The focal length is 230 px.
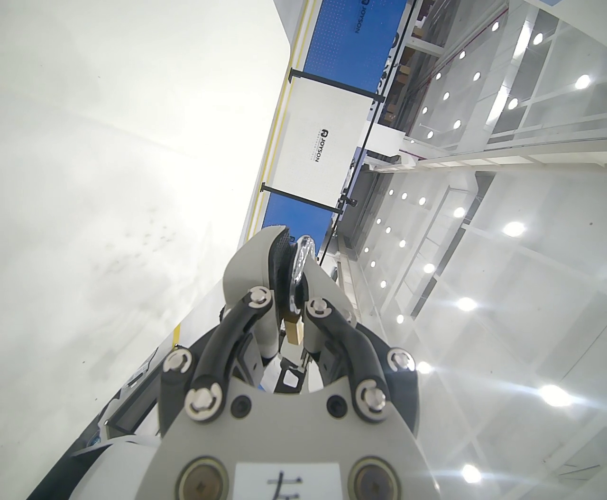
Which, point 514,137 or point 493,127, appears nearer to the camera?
point 514,137

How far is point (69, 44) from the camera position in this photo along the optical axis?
11.8 centimetres

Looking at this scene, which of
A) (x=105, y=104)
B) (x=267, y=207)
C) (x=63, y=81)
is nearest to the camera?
(x=63, y=81)

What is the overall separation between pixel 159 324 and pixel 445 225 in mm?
9680

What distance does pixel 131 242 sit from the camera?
24.1cm

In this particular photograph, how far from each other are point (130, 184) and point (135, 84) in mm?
86

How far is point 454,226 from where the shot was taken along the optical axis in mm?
7732

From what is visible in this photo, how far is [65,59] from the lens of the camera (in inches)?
4.71

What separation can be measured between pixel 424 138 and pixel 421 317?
741.5 centimetres

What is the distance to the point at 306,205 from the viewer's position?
10.637 feet

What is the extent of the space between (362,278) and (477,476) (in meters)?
7.598

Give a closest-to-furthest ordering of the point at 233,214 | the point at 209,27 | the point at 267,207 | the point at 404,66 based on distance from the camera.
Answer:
the point at 209,27 < the point at 233,214 < the point at 267,207 < the point at 404,66

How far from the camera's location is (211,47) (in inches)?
9.68

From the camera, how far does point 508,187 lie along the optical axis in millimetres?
5879

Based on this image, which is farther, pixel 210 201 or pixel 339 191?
pixel 339 191

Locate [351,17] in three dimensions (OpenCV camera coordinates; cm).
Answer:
(62.1, -258.6, 234.3)

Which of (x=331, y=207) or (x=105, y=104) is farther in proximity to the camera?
(x=331, y=207)

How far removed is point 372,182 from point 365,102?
9438 mm

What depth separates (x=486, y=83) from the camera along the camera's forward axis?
6.468m

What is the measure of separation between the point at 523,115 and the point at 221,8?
8.658m

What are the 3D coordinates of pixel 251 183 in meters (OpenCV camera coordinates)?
(-0.113, -0.176, 0.589)

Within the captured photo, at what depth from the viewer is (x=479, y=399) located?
5.408 metres

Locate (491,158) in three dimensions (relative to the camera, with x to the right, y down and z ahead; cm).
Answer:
(526.2, -246.0, 576.6)
